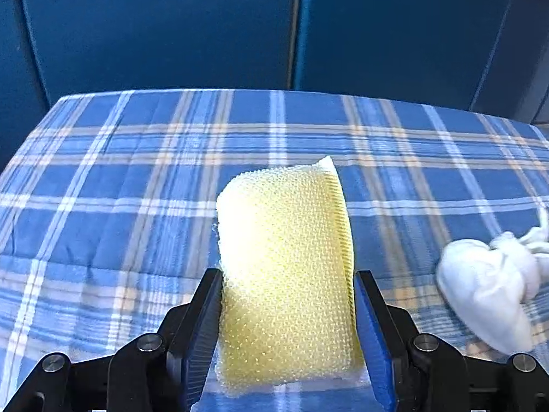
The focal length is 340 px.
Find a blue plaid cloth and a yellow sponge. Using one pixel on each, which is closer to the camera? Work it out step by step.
Blue plaid cloth: at (91, 235), depth ~ 18.4 cm
Yellow sponge: at (288, 326), depth ~ 10.7 cm
Compare the depths: 10.7 < 18.4
Closer: yellow sponge
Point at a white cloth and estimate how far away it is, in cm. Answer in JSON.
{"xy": [488, 284], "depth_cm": 14.2}
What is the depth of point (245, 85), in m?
0.490
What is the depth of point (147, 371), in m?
0.065
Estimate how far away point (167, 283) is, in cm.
16.8
